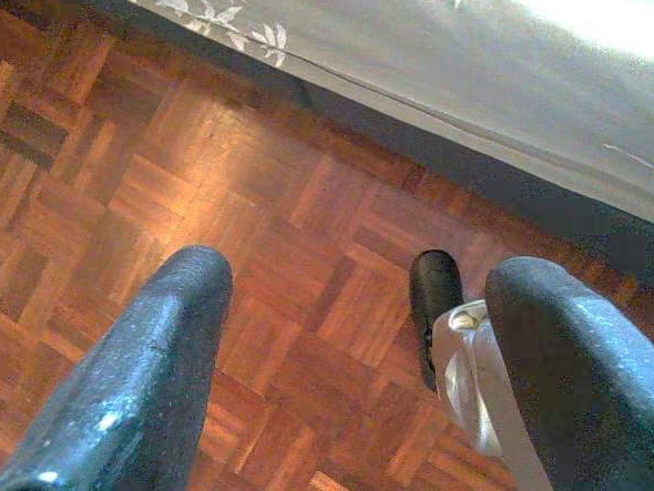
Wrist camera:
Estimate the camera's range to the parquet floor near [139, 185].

~731 millimetres

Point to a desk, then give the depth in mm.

There isn't a desk in this view.

